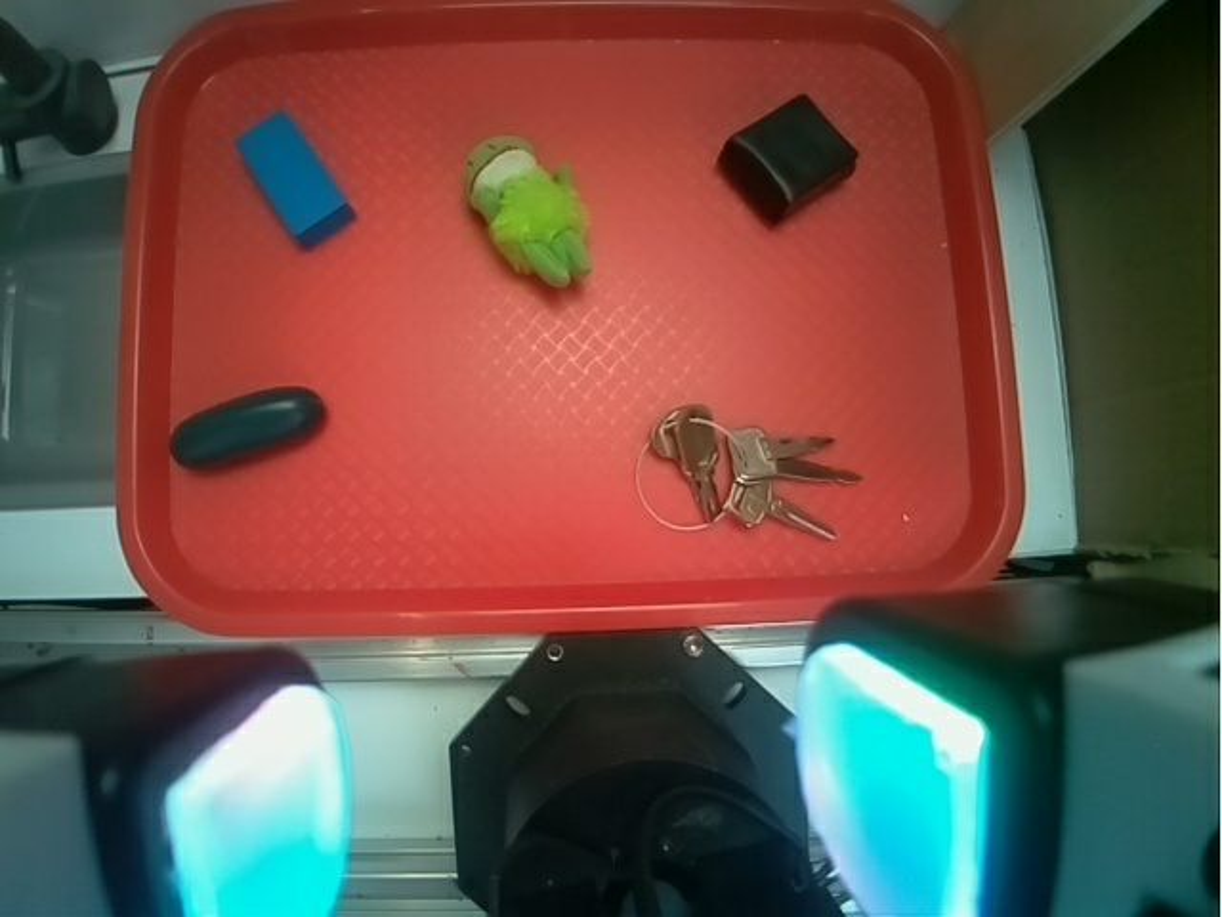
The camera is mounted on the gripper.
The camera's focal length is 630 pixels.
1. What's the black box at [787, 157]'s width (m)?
~0.053 m
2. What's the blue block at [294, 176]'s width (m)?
~0.030 m
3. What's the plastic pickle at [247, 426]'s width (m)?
~0.026 m
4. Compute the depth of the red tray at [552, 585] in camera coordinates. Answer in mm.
~287 mm
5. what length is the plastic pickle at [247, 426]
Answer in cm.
~7.0 cm
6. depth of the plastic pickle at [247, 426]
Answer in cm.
~26.7 cm
